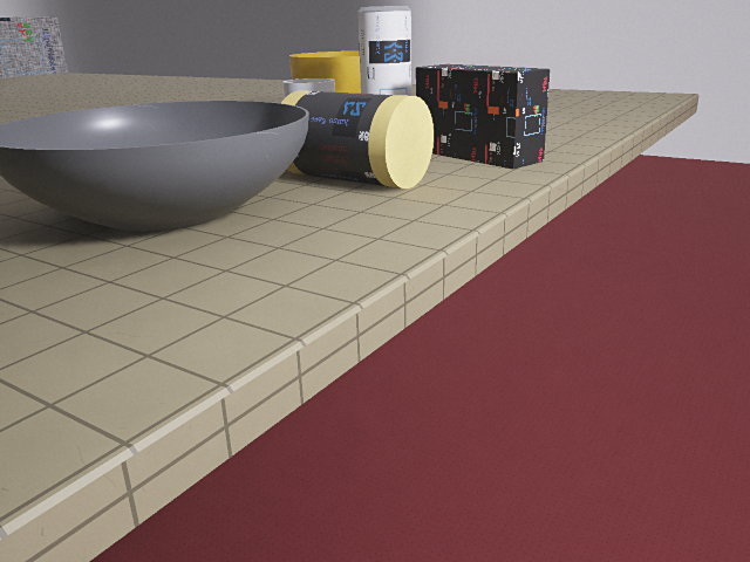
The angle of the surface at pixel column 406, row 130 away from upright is 0°.
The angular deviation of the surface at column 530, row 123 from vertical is 0°.
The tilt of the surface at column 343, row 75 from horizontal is 85°.
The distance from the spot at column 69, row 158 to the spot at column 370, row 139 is 20.9 cm.
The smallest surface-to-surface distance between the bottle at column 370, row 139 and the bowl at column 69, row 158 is 1.1 cm.
